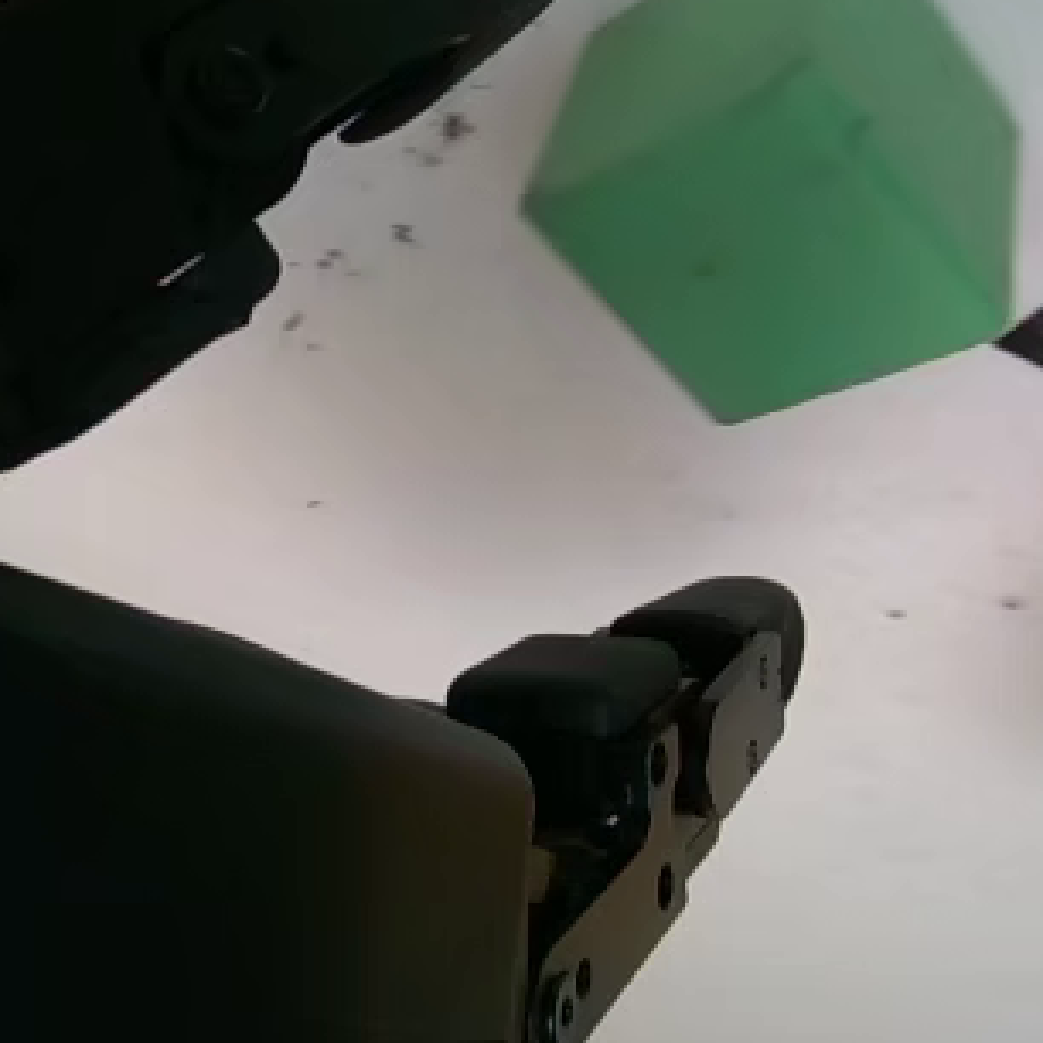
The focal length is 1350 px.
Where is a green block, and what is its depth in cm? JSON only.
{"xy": [778, 165], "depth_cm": 16.3}
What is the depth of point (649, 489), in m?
0.298
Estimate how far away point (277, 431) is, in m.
0.324
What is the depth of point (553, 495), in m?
0.310
